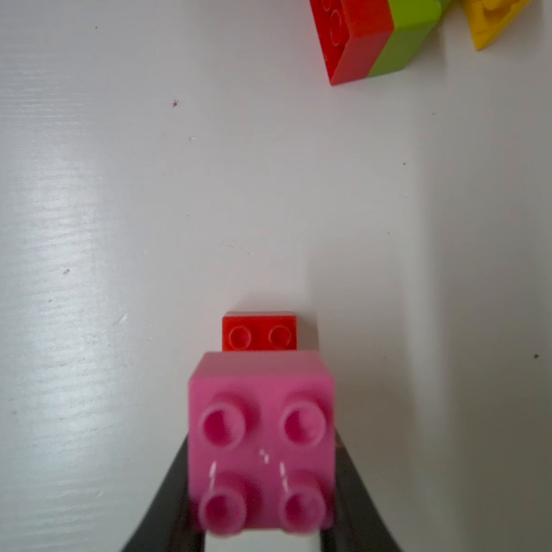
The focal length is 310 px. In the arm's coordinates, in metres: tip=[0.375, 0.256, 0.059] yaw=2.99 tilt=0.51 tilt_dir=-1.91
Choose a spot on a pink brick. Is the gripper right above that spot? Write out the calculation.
Pink brick: at (259, 439)
Spot straight below the gripper: (259, 449)
Error right in the image ~ -0.002 m
Error up in the image ~ 0.013 m
Image right, in the arm's axes = (cos(yaw), sin(yaw)) = (cos(2.99), sin(2.99)) = (-0.989, 0.151)
Image up, in the arm's axes = (-sin(yaw), cos(yaw)) = (-0.151, -0.989)
Move = error right * image right + error up * image up = -0.002 * (-0.989, 0.151) + 0.013 * (-0.151, -0.989) = (0.000, -0.013) m
New position = tip + move = (0.375, 0.256) + (0.000, -0.013) = (0.375, 0.243) m
Distance to move = sqrt(0.000**2 + (-0.013)**2) = 0.013 m
Lined up (within 0.02 m)? 0.013 < 0.02, so yes
